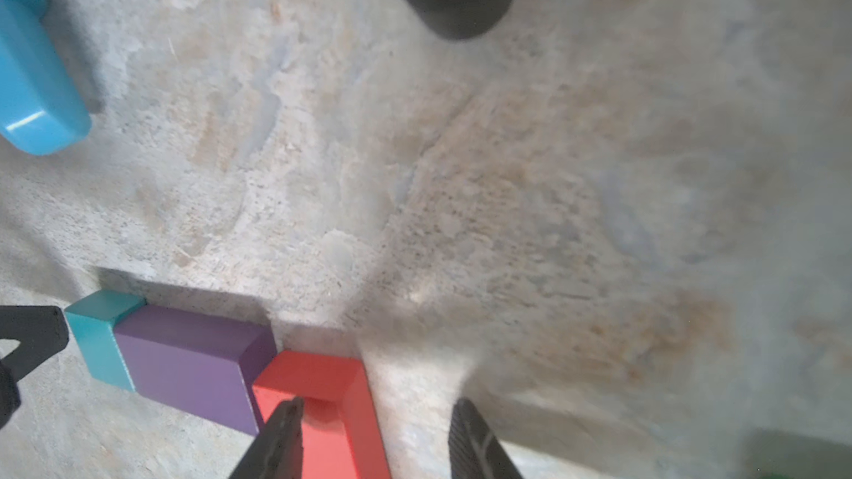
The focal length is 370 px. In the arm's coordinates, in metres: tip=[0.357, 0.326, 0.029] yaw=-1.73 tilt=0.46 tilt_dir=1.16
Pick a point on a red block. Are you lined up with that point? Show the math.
Red block: pixel (336, 432)
Going straight down, the gripper lands at: (396, 377)
Offset right in the image ≈ -0.008 m
Offset up in the image ≈ -0.005 m
Image right, in the arm's axes = (cos(yaw), sin(yaw)) = (cos(-1.73), sin(-1.73)) = (-0.159, -0.987)
Image up, in the arm's axes = (-sin(yaw), cos(yaw)) = (0.987, -0.159)
Move = offset right × image right + offset up × image up = -0.008 × (-0.159, -0.987) + (-0.005) × (0.987, -0.159) = (-0.004, 0.009) m
Goal = tip + move = (0.357, 0.326) + (-0.004, 0.009) = (0.353, 0.335) m
Length of the move = √((-0.004)² + 0.009²) = 0.010 m
Lined up (within 0.02 m)? 0.010 < 0.02, so yes
